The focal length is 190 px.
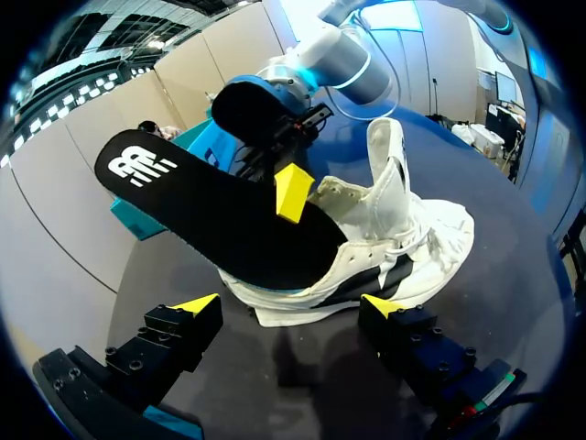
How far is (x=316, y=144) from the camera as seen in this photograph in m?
0.465

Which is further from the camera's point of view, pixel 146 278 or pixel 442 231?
pixel 146 278

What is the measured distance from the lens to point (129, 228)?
40.0 cm

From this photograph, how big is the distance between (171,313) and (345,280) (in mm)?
122

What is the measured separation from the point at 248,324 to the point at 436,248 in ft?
0.738

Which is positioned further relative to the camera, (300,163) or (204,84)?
(204,84)

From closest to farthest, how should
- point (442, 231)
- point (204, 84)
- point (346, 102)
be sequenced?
point (442, 231) → point (346, 102) → point (204, 84)

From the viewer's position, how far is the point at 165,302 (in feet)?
0.895

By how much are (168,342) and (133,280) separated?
453 mm

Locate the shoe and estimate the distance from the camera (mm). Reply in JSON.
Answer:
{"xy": [413, 233], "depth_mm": 132}

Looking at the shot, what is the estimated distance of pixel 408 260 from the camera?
0.476ft

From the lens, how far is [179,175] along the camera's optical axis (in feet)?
0.347

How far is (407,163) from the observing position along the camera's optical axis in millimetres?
319

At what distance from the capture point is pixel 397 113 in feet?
1.616

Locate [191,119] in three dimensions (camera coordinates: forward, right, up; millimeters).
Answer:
(2160, -1391, 1465)

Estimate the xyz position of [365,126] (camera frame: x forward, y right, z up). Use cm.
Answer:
(46.9, 21.0, 27.5)

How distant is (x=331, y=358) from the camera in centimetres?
16.2

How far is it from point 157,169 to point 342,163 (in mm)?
348
